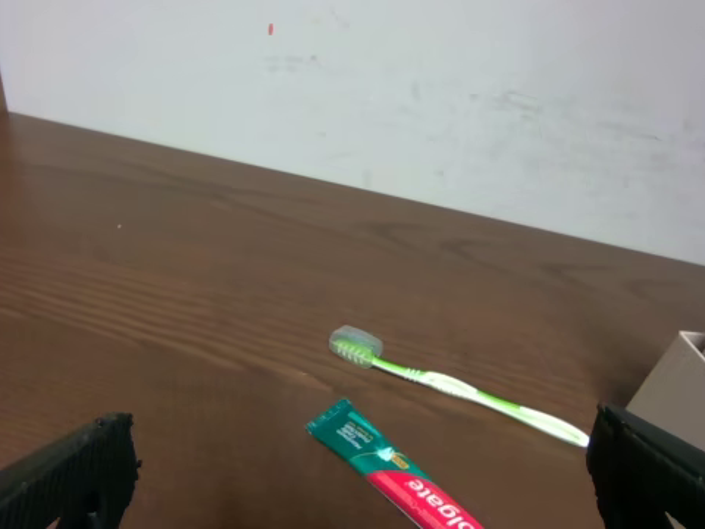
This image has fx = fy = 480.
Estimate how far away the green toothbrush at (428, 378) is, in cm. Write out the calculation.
Actual span ≈ 18.8 cm
Edge pixels: (331, 335), (579, 446)
Apparent span = sqrt((579 - 331)^2 + (446 - 335)^2) = 272 px
Distance = focal length * actual span / apparent span = 480 * 18.8 / 272 = 33.2 cm
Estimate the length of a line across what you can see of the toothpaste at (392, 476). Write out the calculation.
Actual span ≈ 2.2 cm
Edge pixels: (380, 490), (408, 460)
Apparent span = sqrt((408 - 380)^2 + (490 - 460)^2) = 41 px
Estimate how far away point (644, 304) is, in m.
0.50
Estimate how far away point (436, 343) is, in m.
0.39
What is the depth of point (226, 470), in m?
0.26
